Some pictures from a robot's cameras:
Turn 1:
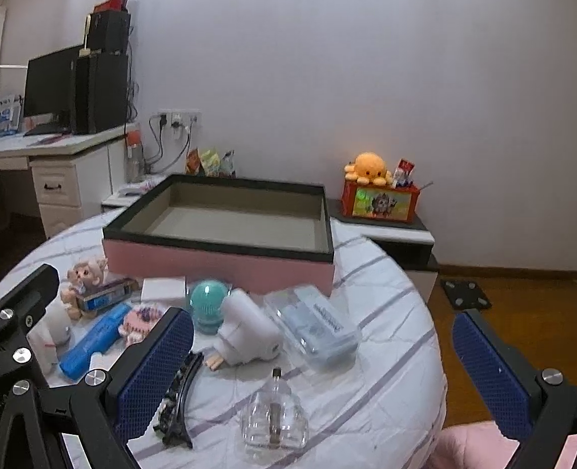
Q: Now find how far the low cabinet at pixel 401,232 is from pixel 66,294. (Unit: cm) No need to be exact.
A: 122 cm.
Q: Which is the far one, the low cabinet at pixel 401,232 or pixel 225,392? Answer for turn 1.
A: The low cabinet at pixel 401,232.
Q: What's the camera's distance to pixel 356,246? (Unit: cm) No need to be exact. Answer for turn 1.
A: 45 cm.
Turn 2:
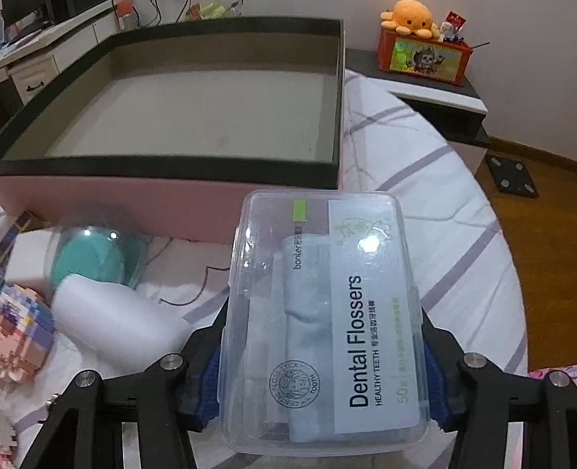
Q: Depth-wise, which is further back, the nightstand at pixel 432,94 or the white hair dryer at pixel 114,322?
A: The nightstand.
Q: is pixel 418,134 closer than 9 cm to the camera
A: No.
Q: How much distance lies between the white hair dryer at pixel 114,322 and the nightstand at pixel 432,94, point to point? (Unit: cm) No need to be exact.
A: 106 cm.
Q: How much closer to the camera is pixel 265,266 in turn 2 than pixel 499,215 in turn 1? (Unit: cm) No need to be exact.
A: 141 cm.
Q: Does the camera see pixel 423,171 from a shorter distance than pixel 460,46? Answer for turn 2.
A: Yes.
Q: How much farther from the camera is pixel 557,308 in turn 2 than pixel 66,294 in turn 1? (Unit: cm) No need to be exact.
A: 54 cm.
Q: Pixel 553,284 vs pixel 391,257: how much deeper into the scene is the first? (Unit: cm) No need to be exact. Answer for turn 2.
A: 77 cm.
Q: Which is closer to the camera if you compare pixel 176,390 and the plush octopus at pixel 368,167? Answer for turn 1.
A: Pixel 176,390.
